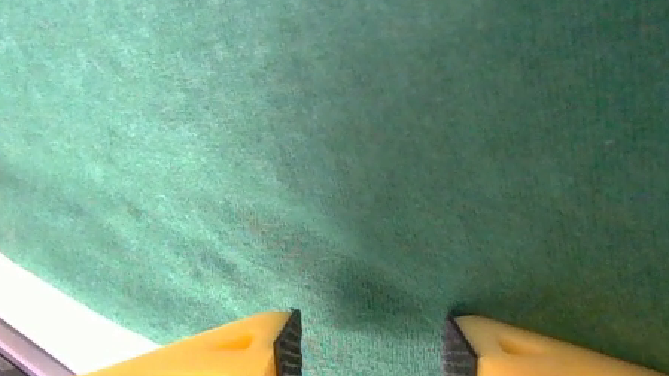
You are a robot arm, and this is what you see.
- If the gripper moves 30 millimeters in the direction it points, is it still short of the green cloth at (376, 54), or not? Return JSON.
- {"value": false}
